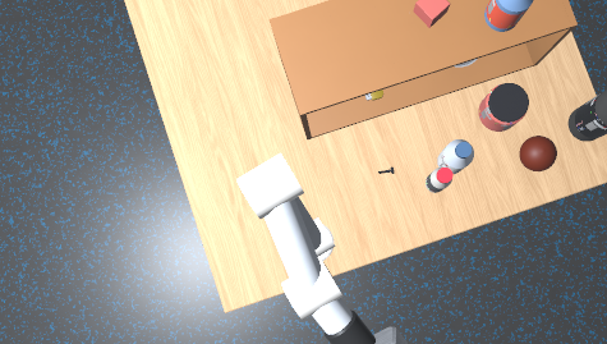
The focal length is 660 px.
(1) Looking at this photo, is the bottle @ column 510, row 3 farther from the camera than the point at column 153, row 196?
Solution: No.
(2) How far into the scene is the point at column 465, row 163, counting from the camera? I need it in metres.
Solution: 1.29 meters.
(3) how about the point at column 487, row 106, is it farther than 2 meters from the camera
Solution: No.
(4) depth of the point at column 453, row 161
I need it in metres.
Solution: 1.29 meters.
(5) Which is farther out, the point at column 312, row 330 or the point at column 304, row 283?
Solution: The point at column 312, row 330.
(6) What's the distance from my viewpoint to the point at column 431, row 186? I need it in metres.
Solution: 1.34 meters.
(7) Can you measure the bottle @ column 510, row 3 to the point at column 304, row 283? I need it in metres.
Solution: 0.56 meters.
